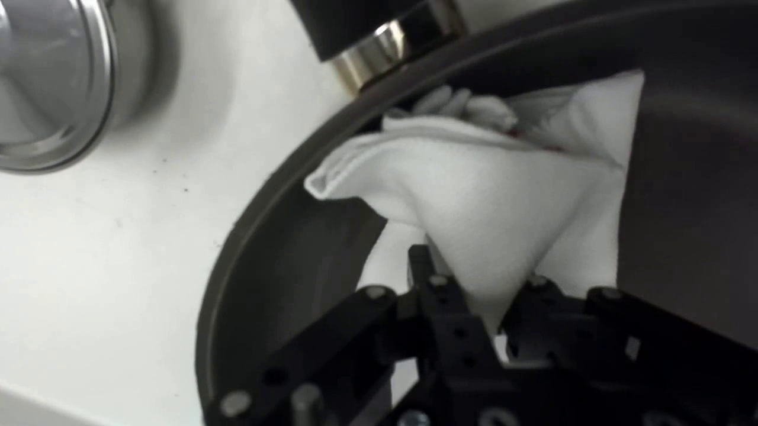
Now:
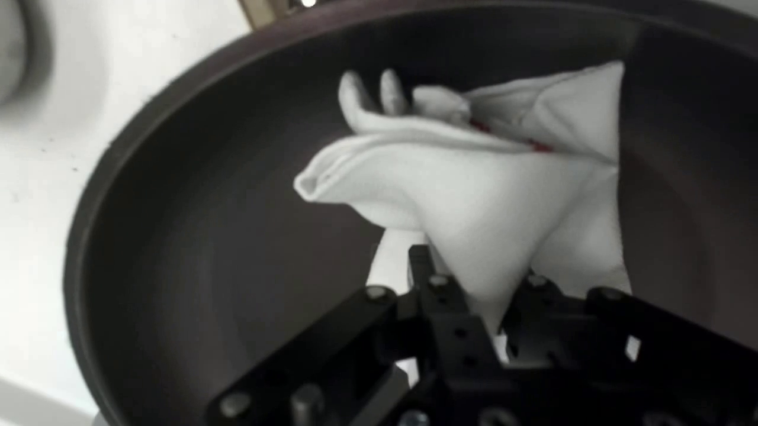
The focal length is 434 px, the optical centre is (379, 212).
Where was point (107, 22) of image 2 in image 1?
[237, 37]
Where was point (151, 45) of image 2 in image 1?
[280, 58]
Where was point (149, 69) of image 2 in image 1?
[276, 82]
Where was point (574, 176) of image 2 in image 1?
moved
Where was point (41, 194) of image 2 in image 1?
[146, 218]
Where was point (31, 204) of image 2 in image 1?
[135, 229]
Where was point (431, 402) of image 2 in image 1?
on the gripper
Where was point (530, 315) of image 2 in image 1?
on the gripper
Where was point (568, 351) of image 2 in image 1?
on the gripper
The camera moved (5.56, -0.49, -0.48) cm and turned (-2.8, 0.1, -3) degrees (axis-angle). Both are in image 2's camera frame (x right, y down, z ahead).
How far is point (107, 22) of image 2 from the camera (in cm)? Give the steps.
Match in image 1: (237, 37)
Lens distortion: small
With the camera's turn undone = (237, 37) rotated by (2.8, -0.1, 3) degrees = (243, 4)
Disparity in x = 243 - 107 = 136 px
Pixels from centre = 243 - 379 = -136 px
Depth = (focal length · move right - pixels from centre · move ahead) / disparity = (434 · 5.56 - (-136) · (-0.48)) / 136 = (2413.04 - 65.28) / 136 = 2347.76 / 136 = 17.3 cm
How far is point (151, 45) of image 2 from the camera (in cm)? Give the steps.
Match in image 1: (280, 58)
Lens distortion: small
With the camera's turn undone = (280, 58) rotated by (2.8, -0.1, 3) degrees = (286, 28)
Disparity in x = 286 - 151 = 135 px
Pixels from centre = 286 - 379 = -93 px
Depth = (focal length · move right - pixels from centre · move ahead) / disparity = (434 · 5.56 - (-93) · (-0.48)) / 135 = (2413.04 - 44.64) / 135 = 2368.4 / 135 = 17.5 cm
